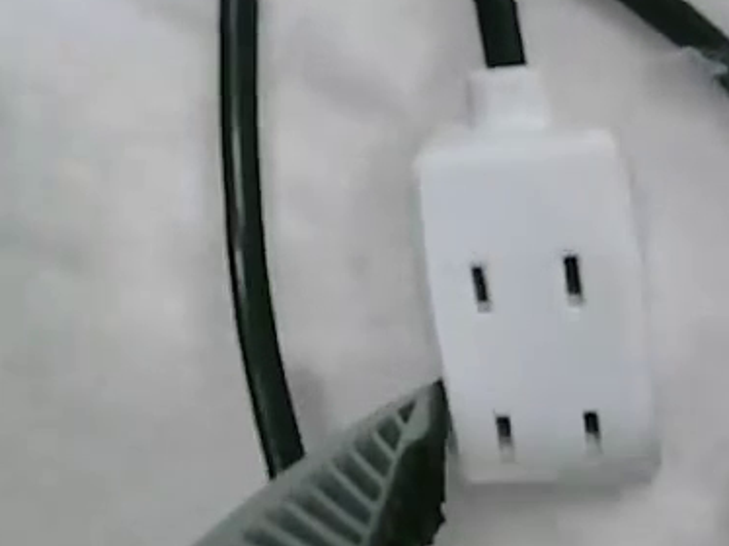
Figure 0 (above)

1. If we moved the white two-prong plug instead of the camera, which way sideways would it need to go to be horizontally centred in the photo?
left
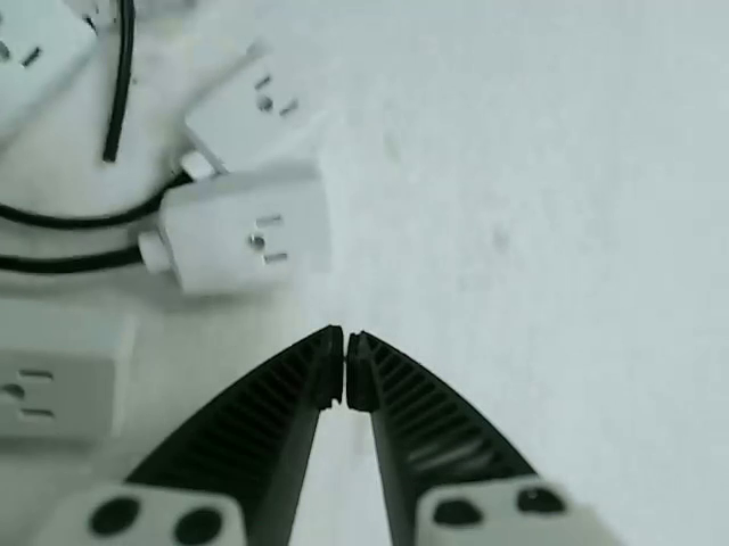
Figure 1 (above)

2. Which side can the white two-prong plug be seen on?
left
